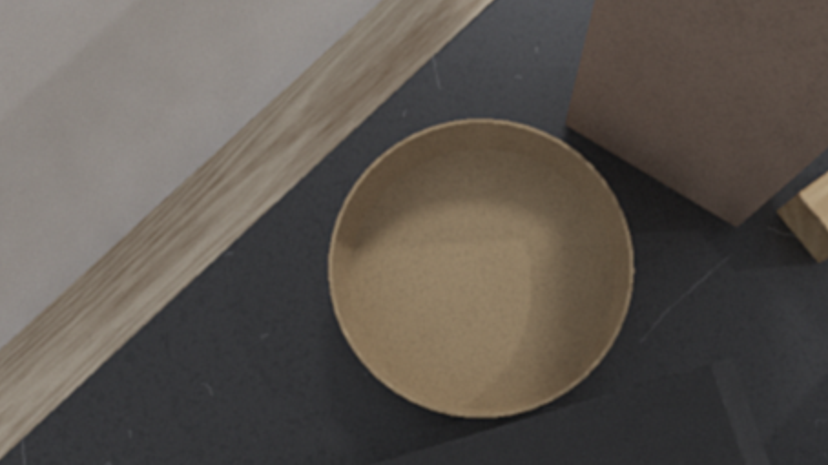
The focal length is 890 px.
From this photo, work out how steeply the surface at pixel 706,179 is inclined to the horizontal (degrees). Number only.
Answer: 90
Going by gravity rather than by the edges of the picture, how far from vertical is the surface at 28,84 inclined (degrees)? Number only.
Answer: 0
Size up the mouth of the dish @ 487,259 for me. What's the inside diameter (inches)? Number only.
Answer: 5.3
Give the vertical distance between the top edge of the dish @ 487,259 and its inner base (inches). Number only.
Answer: 1.1
